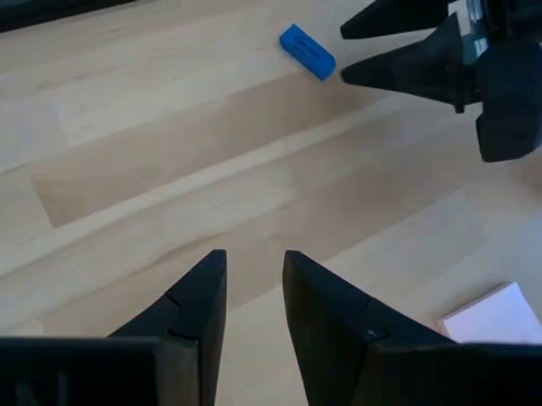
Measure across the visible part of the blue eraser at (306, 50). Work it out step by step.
Actual size ≈ 5.0 cm
Endpoints: (284, 31), (331, 72)
Size in the image = √((331 − 284)² + (72 − 31)²) = 62 px
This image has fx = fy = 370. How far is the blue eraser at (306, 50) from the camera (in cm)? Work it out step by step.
Distance from the camera = focal length × actual size ÷ size in the image = 370 × 5.0 ÷ 62 = 29.8 cm
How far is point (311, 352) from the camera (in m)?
0.08
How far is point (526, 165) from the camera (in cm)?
31.4
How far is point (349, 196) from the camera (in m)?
0.27
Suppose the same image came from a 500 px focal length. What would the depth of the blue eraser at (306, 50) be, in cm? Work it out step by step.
Distance from the camera = focal length × actual size ÷ size in the image = 500 × 5.0 ÷ 62 = 40.3 cm
